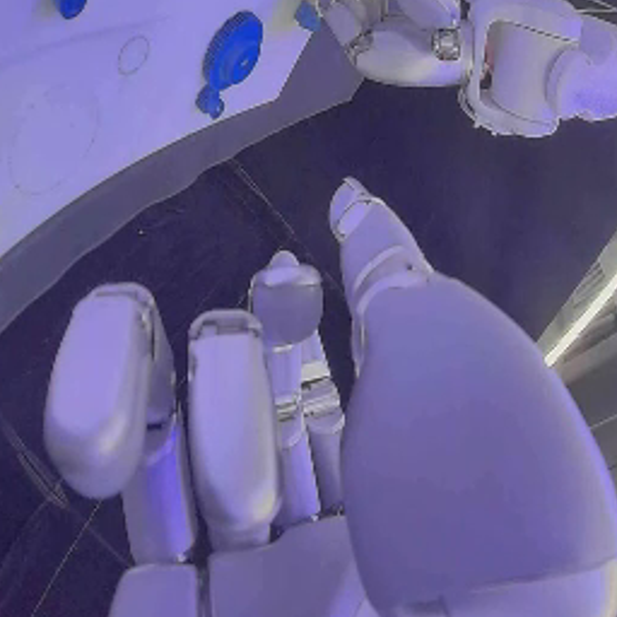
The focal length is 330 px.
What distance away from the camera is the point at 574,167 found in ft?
3.142

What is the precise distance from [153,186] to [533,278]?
53.27 inches

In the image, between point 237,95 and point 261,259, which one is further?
point 261,259

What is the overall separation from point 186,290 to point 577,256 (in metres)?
1.451

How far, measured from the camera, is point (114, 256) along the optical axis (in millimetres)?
657

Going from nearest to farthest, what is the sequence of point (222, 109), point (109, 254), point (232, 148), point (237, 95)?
point (222, 109) < point (237, 95) < point (232, 148) < point (109, 254)

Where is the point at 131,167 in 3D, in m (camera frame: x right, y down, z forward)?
(-0.158, -0.097, 0.259)

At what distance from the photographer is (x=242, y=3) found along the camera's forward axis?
8.71 inches

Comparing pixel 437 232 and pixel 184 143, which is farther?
pixel 437 232

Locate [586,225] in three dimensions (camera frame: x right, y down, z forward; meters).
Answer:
(1.143, -0.297, 1.009)

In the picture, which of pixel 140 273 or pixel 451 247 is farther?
pixel 451 247

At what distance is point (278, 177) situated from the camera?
97.2 centimetres

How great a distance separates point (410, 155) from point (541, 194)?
21.51 inches

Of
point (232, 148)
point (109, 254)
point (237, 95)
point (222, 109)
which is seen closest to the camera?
point (222, 109)

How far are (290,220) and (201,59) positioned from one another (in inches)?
29.03

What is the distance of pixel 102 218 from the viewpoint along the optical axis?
26.8 centimetres

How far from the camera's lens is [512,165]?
3.314ft

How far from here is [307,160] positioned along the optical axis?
3.408 feet

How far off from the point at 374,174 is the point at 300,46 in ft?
2.514

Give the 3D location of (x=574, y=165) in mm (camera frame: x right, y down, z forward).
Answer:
(1032, -480, 955)

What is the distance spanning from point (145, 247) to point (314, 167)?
58.0 centimetres

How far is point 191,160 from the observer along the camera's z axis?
35.3cm

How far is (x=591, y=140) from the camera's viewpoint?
0.908 metres
